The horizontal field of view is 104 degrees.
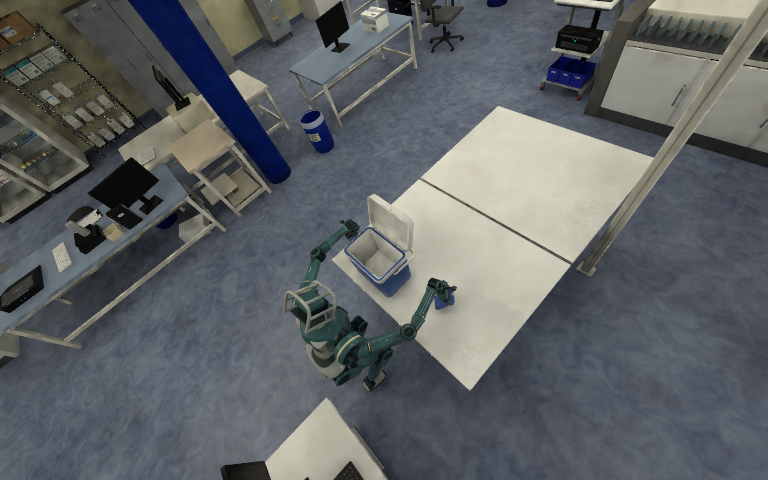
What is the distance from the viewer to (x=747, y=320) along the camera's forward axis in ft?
7.004

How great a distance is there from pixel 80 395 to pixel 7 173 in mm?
4233

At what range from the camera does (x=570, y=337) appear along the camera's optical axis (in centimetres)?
233.1

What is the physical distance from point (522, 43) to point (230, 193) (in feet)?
15.483

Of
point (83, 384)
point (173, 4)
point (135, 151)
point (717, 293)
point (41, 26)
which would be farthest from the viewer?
point (41, 26)

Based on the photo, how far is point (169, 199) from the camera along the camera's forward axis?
10.680 feet

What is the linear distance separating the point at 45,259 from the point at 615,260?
5547 millimetres

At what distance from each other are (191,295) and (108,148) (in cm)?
459.8

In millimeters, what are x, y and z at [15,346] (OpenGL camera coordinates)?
(-4326, -1250, -3565)

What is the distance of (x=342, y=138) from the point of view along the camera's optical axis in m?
4.308

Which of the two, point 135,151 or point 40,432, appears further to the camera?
point 135,151

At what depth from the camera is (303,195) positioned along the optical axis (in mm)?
3865

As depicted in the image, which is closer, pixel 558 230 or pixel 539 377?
pixel 558 230

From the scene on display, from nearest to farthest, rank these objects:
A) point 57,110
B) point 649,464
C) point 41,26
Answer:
point 649,464
point 41,26
point 57,110

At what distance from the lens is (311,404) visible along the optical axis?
8.215 feet

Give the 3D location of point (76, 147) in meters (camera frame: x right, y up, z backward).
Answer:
(-5.671, 1.706, -5.601)

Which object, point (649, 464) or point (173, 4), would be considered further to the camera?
point (173, 4)

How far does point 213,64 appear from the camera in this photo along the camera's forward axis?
290.7cm

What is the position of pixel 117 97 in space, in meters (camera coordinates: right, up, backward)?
(-4.974, 2.660, -5.668)

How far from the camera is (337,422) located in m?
1.679

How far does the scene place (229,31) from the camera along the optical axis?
6.296 meters

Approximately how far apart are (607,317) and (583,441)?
35.68 inches

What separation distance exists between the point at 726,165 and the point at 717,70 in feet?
8.071
